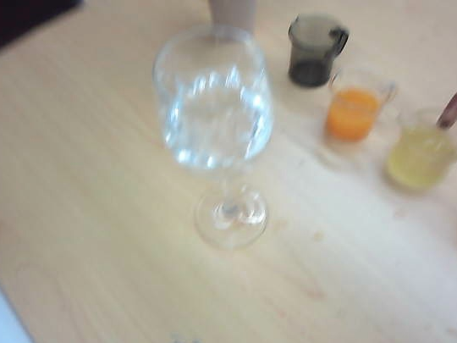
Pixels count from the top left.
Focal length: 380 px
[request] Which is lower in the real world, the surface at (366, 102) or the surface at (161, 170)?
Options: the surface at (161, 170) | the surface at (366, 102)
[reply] the surface at (161, 170)
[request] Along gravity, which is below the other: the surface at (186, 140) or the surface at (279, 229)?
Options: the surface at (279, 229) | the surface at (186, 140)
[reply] the surface at (279, 229)
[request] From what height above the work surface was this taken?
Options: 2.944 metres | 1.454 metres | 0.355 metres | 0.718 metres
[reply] 0.355 metres
